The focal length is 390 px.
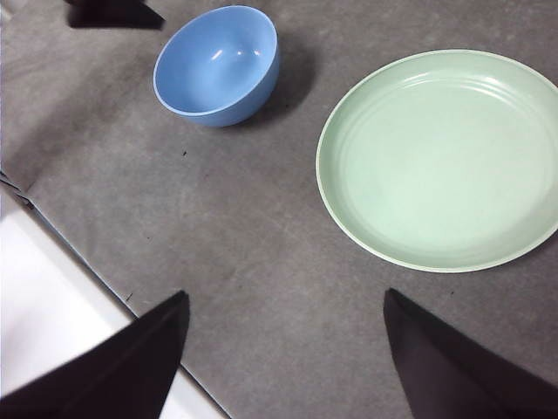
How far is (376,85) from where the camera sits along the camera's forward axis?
14.33 inches

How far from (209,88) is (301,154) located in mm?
147

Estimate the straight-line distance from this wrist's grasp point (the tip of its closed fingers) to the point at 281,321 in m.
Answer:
0.212

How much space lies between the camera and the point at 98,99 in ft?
1.661

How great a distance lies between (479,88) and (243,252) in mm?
256

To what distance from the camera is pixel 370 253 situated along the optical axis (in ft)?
1.066

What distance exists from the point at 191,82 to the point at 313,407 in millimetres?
350

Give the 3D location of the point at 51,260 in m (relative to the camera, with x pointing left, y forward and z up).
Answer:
(0.251, 0.424, -0.056)

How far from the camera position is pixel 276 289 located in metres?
0.337

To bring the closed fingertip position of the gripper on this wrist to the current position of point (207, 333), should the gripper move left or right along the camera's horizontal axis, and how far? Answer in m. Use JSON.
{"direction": "left", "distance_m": 0.069}

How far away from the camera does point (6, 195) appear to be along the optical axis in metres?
0.487

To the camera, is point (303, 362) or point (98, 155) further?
point (98, 155)

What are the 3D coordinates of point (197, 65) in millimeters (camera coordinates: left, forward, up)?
(100, 448, 163)

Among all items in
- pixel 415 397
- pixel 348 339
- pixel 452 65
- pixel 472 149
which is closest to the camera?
pixel 415 397

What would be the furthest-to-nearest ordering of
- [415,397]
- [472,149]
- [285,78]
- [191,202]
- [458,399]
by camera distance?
[285,78] → [191,202] → [472,149] → [415,397] → [458,399]

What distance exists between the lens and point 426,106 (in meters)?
0.357

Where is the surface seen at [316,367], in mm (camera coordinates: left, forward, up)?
(-23, 303, -123)

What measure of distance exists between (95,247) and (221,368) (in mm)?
194

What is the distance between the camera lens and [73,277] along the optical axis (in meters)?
0.407

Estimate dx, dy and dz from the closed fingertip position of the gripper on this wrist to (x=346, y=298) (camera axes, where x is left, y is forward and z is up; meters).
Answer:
(-0.048, 0.193, -0.043)

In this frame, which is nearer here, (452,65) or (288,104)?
(452,65)

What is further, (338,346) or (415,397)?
(338,346)

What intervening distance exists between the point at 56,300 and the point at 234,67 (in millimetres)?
312

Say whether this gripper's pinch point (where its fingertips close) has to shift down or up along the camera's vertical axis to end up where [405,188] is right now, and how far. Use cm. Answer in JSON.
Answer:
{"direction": "up", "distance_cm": 4.7}

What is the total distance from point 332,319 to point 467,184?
0.507 feet

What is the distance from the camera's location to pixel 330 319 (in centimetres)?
31.4

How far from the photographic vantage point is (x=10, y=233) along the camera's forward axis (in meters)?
0.459
